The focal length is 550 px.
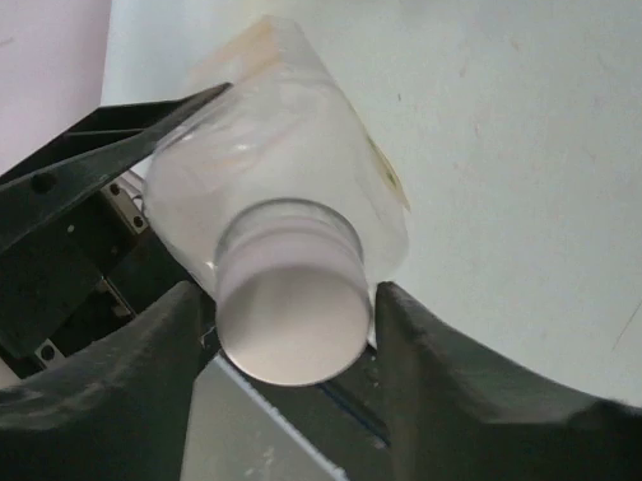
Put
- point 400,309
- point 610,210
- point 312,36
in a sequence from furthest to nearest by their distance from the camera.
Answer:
point 312,36 > point 610,210 > point 400,309

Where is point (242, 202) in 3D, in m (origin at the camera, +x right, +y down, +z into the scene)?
(-0.023, -0.011, 0.158)

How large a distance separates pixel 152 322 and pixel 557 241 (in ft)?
0.948

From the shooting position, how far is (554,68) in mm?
327

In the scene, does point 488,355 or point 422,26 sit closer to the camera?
point 488,355

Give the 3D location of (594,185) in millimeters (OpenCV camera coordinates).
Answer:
(156, -32, 321)

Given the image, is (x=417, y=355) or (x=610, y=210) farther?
(x=610, y=210)

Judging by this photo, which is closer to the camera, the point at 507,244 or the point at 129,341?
the point at 129,341

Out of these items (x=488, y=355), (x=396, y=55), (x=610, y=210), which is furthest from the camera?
(x=396, y=55)

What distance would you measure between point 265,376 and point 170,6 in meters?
0.560

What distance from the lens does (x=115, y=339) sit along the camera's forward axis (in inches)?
3.92

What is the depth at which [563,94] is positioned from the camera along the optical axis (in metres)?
0.326

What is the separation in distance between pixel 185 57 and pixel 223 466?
44.9 centimetres

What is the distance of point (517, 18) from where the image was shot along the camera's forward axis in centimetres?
33.8

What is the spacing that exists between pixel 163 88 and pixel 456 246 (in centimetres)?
40.1

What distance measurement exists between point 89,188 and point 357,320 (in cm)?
12.7

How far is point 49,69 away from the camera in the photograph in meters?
0.705

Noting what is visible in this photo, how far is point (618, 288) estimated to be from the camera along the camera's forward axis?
1.045 ft

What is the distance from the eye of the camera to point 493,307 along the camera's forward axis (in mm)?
371

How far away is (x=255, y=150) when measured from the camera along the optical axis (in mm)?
160

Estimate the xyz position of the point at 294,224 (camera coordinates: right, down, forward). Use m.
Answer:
(-0.007, -0.004, 0.140)

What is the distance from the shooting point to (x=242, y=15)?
51.0 centimetres

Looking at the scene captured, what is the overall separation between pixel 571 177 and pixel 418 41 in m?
0.142
